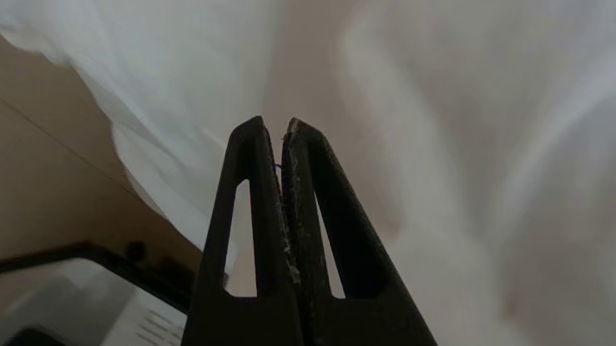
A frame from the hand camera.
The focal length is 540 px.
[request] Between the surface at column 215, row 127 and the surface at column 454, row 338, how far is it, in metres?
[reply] 0.155 metres
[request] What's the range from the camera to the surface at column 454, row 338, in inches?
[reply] 10.8 inches
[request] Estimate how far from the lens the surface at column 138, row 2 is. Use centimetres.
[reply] 23.7 centimetres
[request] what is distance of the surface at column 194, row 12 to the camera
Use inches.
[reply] 9.4 inches
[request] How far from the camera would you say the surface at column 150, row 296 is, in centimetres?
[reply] 56.2 centimetres
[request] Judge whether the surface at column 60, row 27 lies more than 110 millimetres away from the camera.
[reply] Yes
